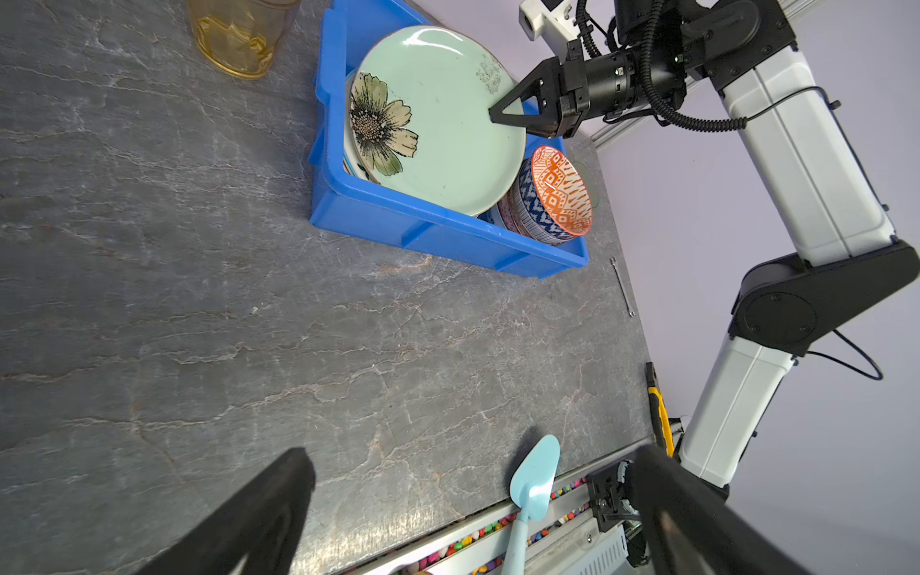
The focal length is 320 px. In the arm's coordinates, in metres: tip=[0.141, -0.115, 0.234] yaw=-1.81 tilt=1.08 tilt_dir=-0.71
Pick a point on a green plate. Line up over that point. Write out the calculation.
Green plate: pixel (429, 85)
Where the gripper would land: (272, 455)
Offset right in the picture ≈ 0.062 m
Offset up in the picture ≈ 0.352 m
Picture right, in the arm's axes = (cos(yaw), sin(yaw)) = (cos(-1.81), sin(-1.81)) = (-0.237, -0.972)
Picture up, in the arm's axes = (-sin(yaw), cos(yaw)) = (0.972, -0.237)
Move = offset right · picture right + offset up · picture up = 0.062 · (-0.237, -0.972) + 0.352 · (0.972, -0.237) = (0.327, -0.144) m
Goal = tip + move = (0.141, -0.115) + (0.327, -0.144) = (0.468, -0.259) m
Length of the move = √(0.327² + (-0.144)²) = 0.357 m
Lined up already (within 0.02 m)? 0.357 ≥ 0.02, so no
